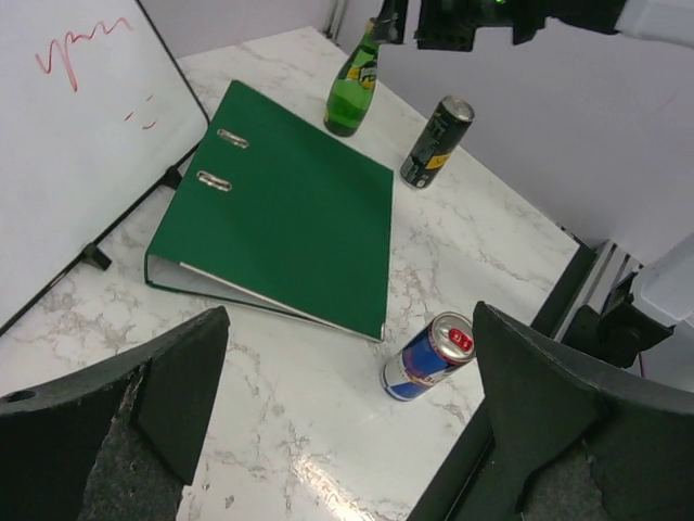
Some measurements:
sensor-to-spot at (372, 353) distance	51.4 centimetres
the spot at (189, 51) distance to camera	71.1 centimetres
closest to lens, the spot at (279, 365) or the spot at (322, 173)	the spot at (279, 365)
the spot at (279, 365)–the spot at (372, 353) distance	11.4 centimetres
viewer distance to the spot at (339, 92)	66.1 centimetres
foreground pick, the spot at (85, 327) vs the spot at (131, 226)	the spot at (85, 327)
